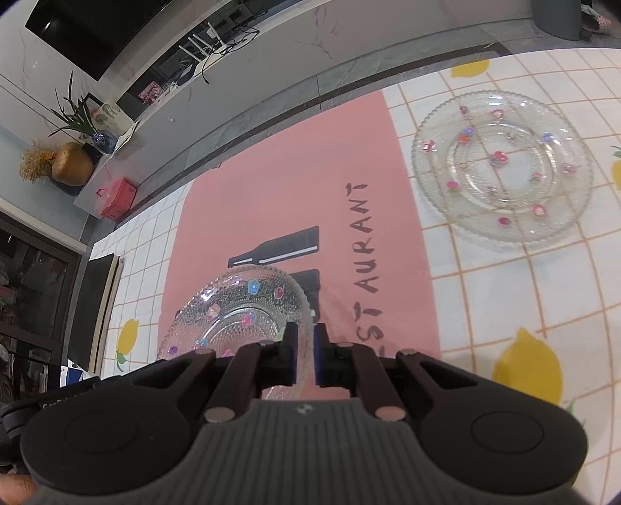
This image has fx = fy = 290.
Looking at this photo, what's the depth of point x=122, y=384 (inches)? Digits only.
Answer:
2.4
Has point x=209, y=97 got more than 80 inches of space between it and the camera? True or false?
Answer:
false
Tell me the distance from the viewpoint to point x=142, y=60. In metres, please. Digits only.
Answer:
1.098
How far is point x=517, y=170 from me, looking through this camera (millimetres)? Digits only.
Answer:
167
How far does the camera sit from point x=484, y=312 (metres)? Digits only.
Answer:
0.154
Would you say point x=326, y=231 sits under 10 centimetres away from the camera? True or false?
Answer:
false
